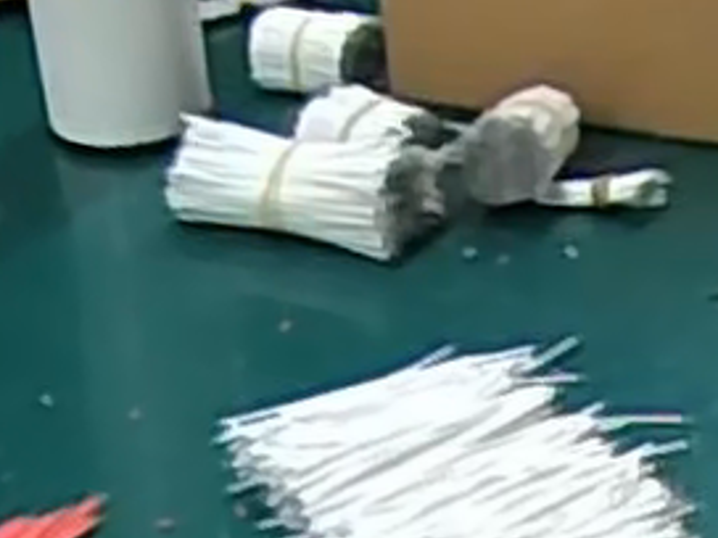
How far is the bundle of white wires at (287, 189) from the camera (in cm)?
65.8
